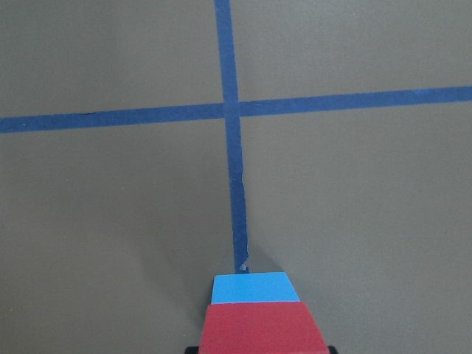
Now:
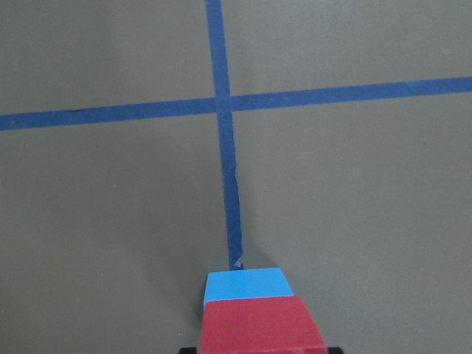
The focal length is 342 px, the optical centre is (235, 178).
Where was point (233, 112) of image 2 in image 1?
[241, 117]
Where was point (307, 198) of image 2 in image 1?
[312, 203]
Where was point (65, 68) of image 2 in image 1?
[76, 72]
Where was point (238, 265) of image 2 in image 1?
[243, 269]
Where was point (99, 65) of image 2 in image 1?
[109, 69]
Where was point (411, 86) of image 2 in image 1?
[418, 94]
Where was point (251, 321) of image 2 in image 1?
[257, 324]
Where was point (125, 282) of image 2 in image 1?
[132, 283]
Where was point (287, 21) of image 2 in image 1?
[296, 28]
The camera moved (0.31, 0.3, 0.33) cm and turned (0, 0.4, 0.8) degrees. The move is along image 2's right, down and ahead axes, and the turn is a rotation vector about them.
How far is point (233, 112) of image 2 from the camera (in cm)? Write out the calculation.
Same point in image 1: (241, 117)
Lens distortion: small
Corrected for the turn = (241, 117) rotated by (0, -0.4, -0.8) degrees = (238, 117)
Parallax in x = 238 − 233 = 5 px, too small to triangulate
Estimated depth ≈ 22.3 cm
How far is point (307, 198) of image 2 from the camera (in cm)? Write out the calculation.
Same point in image 1: (312, 203)
Lens distortion: small
Corrected for the turn = (312, 203) rotated by (0, -0.4, -0.8) degrees = (310, 202)
Parallax in y = 202 − 198 = 4 px, too small to triangulate
Estimated depth ≈ 22.7 cm
